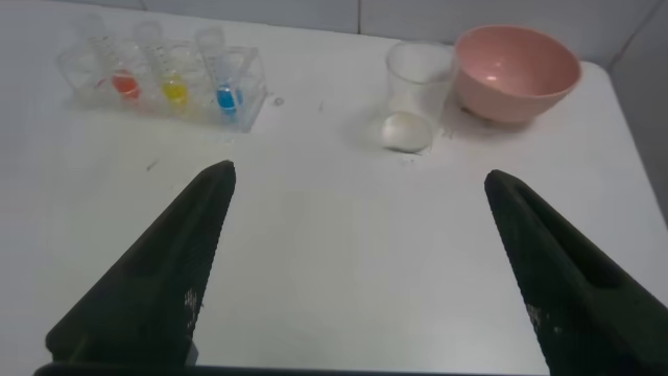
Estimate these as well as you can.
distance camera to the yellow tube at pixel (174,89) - 421 millimetres
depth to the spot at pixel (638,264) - 336 millimetres
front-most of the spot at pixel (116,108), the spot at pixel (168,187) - The spot at pixel (168,187)
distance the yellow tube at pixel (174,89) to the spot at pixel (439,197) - 347 millimetres
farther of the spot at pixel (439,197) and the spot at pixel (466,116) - The spot at pixel (466,116)
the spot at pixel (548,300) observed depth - 85 millimetres
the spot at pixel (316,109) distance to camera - 466 millimetres
